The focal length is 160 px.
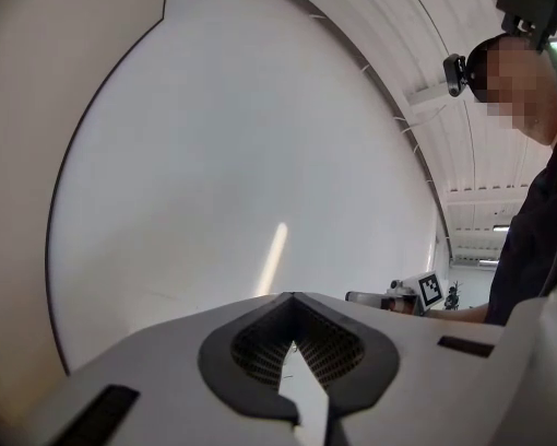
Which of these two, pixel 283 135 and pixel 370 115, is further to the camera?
pixel 370 115

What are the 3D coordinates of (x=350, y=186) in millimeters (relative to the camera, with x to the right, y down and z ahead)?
(384, -196, 829)

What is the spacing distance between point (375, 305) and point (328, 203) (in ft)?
1.768

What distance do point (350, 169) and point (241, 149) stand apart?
0.603m

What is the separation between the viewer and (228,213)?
51.2 cm

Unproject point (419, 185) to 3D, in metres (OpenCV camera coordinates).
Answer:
(1.792, -0.461, 1.654)

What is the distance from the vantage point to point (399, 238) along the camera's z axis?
47.75 inches

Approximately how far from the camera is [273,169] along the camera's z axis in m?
0.591

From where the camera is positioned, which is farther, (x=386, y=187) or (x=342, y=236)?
(x=386, y=187)

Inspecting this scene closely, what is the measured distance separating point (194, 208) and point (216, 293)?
26.8 centimetres

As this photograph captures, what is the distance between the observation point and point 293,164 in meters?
0.635

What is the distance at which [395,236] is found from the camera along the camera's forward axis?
1.173 m

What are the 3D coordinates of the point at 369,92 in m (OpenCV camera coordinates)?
(0.754, -1.098, 1.035)

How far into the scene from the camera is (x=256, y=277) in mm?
559

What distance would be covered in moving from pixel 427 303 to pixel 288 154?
63.0cm

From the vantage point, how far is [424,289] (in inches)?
9.49

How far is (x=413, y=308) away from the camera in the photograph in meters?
0.239

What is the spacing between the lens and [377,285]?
101.0 cm

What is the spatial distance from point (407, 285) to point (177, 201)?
604 mm

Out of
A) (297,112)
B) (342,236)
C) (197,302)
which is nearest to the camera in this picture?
(197,302)

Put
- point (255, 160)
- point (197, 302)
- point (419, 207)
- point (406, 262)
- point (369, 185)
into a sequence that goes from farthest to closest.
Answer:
point (419, 207), point (406, 262), point (369, 185), point (255, 160), point (197, 302)

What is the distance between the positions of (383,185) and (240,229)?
42.19 inches
